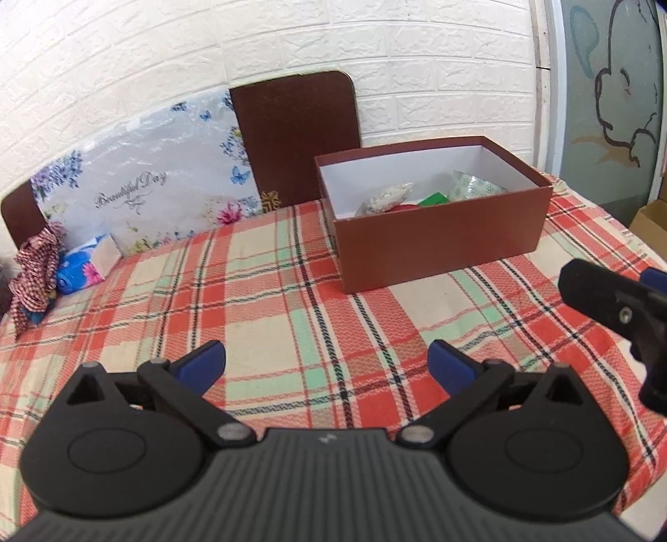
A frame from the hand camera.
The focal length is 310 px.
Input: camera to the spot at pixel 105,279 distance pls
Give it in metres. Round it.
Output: I'd say 0.48 m.
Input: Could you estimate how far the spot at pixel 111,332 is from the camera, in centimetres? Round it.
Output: 36 cm from the camera.
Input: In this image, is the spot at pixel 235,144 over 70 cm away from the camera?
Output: no
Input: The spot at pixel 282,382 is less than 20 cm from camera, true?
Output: no
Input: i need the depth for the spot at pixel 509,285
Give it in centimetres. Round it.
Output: About 32 cm from the camera.
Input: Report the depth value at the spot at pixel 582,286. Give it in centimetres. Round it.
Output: Estimated at 8 cm.
